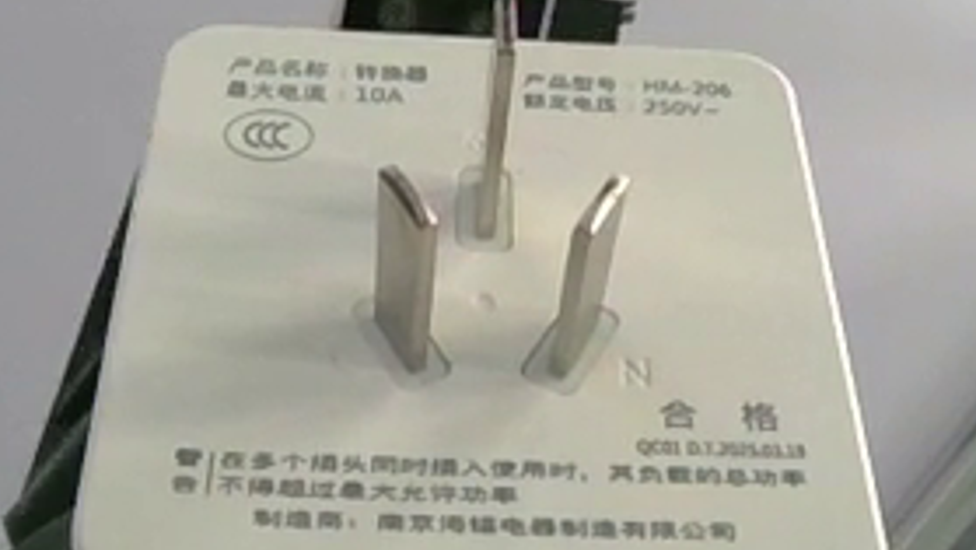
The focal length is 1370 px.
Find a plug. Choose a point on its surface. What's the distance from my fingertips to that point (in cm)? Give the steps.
Where the fingertips would meet: at (470, 537), depth ≈ 14.9 cm
Plug: at (477, 457), depth ≈ 10.4 cm
Forward = object depth - fingertip depth = 10.4 - 14.9 = -4.5 cm
Right of the fingertips ≈ 0.1 cm
Down from the fingertips ≈ -1.2 cm
Total distance = √(forward² + right² + down²) = √((-4.5)² + 0.1² + (-1.2)²) = 4.7 cm
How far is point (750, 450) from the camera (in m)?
0.106
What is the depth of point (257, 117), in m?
0.121
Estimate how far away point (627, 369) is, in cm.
10.9
